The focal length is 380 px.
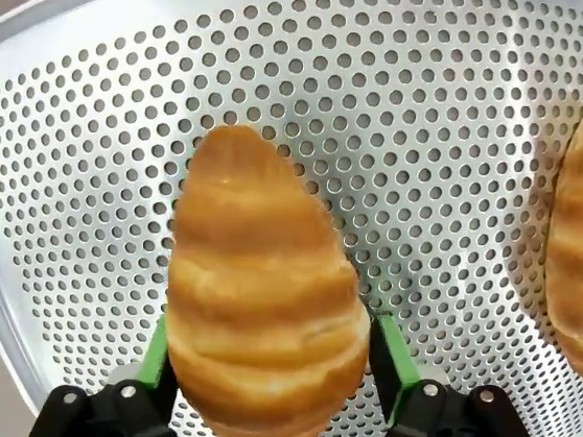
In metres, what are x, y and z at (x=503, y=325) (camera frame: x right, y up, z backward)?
(0.097, -0.049, -0.150)

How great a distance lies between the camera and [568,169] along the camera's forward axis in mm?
117

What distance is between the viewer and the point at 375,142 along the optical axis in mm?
128

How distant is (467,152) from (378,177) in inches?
1.38

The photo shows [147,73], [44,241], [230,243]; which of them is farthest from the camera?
[44,241]

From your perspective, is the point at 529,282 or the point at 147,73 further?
the point at 529,282

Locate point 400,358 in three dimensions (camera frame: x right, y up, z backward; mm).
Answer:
(35, -44, -111)

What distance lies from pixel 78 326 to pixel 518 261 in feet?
0.65

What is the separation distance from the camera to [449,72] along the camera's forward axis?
0.392 ft

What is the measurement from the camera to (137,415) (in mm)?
82

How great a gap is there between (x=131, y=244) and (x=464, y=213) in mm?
129

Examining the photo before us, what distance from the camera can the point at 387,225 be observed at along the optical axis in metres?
0.14

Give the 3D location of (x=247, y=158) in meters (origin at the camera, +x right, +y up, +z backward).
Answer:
(-0.012, 0.016, -0.101)

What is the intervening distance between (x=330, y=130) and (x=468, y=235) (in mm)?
67

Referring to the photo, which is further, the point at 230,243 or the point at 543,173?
the point at 543,173

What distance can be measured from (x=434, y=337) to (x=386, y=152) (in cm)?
8.3

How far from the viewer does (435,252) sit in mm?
139

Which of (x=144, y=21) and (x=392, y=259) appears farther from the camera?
(x=392, y=259)

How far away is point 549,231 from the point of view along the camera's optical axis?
0.445ft

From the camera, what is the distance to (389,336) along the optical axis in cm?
12.3

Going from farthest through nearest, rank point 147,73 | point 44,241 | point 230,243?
point 44,241
point 147,73
point 230,243

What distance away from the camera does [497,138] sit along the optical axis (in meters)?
0.12
